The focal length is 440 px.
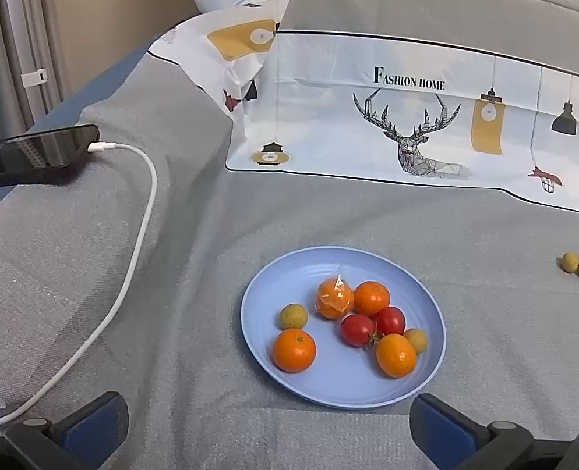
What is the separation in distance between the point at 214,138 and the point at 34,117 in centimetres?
49.0

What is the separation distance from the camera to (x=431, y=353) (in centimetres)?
38.2

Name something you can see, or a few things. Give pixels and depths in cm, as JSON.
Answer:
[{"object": "deer-print paper strip", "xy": [459, 120], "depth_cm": 72.6}]

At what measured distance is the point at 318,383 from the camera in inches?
14.16

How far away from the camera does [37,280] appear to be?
0.792 feet

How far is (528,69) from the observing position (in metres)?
0.660

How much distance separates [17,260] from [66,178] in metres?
0.092

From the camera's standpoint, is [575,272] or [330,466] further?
[575,272]

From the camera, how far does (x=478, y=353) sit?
15.81 inches

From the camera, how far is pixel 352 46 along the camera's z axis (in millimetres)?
682

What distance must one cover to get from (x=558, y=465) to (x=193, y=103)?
51.8 cm

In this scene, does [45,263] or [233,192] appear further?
[233,192]

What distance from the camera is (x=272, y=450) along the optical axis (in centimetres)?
30.6

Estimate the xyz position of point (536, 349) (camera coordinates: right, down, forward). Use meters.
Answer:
(0.273, 0.116, 0.406)

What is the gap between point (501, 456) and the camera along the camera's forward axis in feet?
0.237

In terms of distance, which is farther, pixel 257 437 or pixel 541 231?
pixel 541 231

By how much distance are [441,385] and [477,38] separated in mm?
595

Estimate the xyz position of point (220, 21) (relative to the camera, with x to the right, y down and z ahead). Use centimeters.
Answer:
(-10.1, -33.2, 60.1)
